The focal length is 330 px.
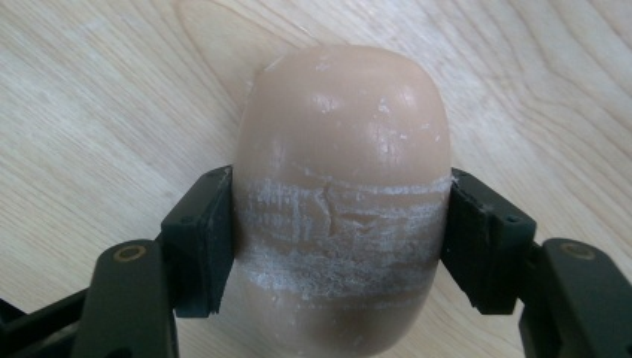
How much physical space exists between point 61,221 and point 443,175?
0.413 ft

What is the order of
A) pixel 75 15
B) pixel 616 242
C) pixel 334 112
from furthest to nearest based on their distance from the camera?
pixel 616 242 → pixel 75 15 → pixel 334 112

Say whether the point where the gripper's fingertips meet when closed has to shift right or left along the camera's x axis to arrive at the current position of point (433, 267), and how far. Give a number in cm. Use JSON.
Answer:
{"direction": "right", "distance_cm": 2.2}

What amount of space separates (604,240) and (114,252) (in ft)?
0.514

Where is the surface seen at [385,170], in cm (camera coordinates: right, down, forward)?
(1.5, -0.2, 6.9)

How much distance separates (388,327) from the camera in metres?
0.081

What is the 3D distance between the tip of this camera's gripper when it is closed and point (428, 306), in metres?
0.057

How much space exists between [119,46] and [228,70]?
0.033 m

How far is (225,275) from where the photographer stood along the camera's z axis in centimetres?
7.9

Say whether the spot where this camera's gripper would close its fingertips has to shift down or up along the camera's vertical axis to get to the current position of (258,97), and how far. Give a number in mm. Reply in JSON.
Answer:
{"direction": "up", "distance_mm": 25}

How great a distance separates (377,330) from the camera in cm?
8.0

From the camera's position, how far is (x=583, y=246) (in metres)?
0.067

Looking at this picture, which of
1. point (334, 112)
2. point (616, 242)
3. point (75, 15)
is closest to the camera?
point (334, 112)

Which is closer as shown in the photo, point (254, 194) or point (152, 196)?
point (254, 194)

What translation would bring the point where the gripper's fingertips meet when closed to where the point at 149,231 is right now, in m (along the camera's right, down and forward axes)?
(-0.067, 0.012, 0.002)

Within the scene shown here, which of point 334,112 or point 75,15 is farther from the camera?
point 75,15

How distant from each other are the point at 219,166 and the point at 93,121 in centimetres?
4.2

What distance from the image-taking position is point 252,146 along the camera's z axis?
7.4 cm

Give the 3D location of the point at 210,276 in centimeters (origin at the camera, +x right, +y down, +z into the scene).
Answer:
(-2.2, 2.1, 6.9)

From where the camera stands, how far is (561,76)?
100mm

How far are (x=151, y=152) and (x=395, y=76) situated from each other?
80mm

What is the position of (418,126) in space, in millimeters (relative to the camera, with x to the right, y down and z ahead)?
(23, -12, 71)

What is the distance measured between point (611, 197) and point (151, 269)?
0.476 feet

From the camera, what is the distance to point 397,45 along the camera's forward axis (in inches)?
3.82

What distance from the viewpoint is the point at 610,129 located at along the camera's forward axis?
0.106 metres

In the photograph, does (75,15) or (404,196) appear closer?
(404,196)

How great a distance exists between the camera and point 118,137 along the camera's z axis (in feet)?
0.340
